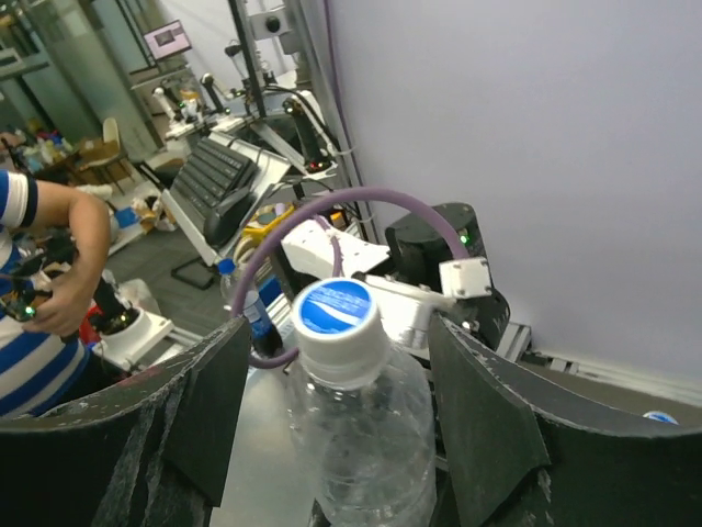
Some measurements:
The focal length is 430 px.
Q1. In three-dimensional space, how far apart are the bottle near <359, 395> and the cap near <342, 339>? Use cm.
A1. In the real scene, the bottle near <359, 395> and the cap near <342, 339> are separated by 2.6cm, point to point.

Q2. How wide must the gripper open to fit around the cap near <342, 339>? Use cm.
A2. Side to side, the width of the cap near <342, 339> is about 2.9cm.

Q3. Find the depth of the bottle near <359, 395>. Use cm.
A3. Along the camera's viewing axis, the bottle near <359, 395> is 14.7cm out.

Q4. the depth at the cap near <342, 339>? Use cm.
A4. From where the picture was taken, the cap near <342, 339> is about 13.3cm away.

